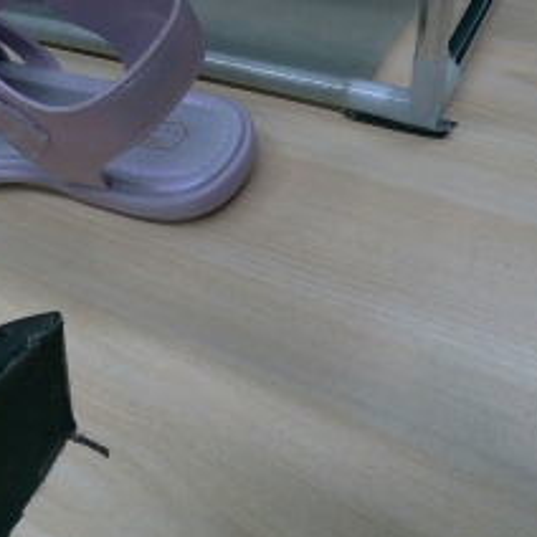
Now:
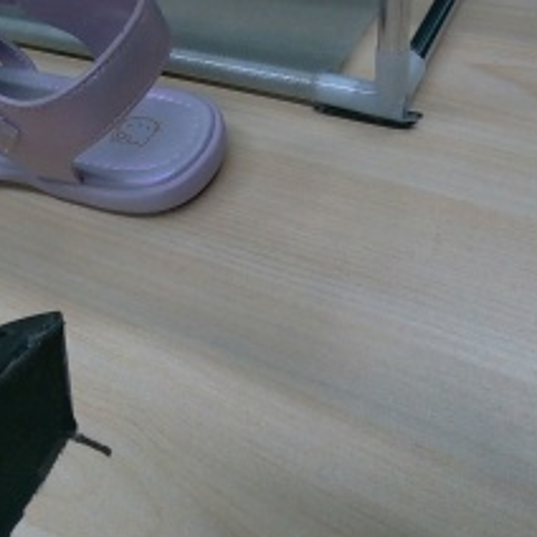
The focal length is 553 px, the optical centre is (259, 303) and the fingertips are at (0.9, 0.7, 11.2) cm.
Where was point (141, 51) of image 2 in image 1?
[177, 57]
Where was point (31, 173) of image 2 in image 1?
[57, 177]
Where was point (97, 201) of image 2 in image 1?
[124, 207]
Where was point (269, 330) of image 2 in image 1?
[302, 345]
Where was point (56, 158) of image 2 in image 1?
[86, 164]
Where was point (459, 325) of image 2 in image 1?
[497, 344]
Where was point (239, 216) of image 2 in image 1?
[270, 226]
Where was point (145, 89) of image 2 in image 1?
[179, 97]
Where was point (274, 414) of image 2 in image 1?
[308, 432]
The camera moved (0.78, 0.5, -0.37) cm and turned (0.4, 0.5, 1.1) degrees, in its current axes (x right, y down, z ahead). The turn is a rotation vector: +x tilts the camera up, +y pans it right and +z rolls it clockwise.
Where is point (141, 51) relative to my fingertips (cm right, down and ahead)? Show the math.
In image 1: (177, 57)
Lens distortion: small
Without the rotation = (177, 57) rotated by (-0.4, -0.5, -1.1) degrees = (168, 63)
Shift in x = 168 - 141 = 27 px
Pixels from centre = 168 - 259 = -91 px
Depth = (focal length × move right - pixels from centre × move ahead) / shift = (553 × 0.78 - (-91) × (-0.37)) / 27 = (431.34 - 33.67) / 27 = 397.67 / 27 = 14.7 cm
Right of the camera = (x - centre x) × depth / focal length = (141 - 259) × 14.7 / 553 = -3.1 cm
Down from the camera = (y - centre y) × depth / focal length = (51 - 303) × 14.7 / 553 = -6.7 cm
Offset = (right, down, depth) - fingertips = (-3.1, -6.7, 14.7) - (0.9, 0.7, 11.2) = (-4.0, -7.4, 3.5) cm
Between the fingers? no
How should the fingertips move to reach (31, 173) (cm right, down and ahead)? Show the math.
In image 1: (57, 177)
Lens distortion: small
Without the rotation = (57, 177) rotated by (-0.4, -0.5, -1.1) degrees = (49, 185)
Shift in x = 49 - 31 = 18 px
Pixels from centre = 49 - 259 = -210 px
Depth = (focal length × move right - pixels from centre × move ahead) / shift = (553 × 0.78 - (-210) × (-0.37)) / 18 = (431.34 - 77.7) / 18 = 353.64 / 18 = 19.6 cm
Right of the camera = (x - centre x) × depth / focal length = (31 - 259) × 19.6 / 553 = -8.1 cm
Down from the camera = (y - centre y) × depth / focal length = (173 - 303) × 19.6 / 553 = -4.6 cm
Offset = (right, down, depth) - fingertips = (-8.1, -4.6, 19.6) - (0.9, 0.7, 11.2) = (-9.0, -5.3, 8.4) cm
Between the fingers? no
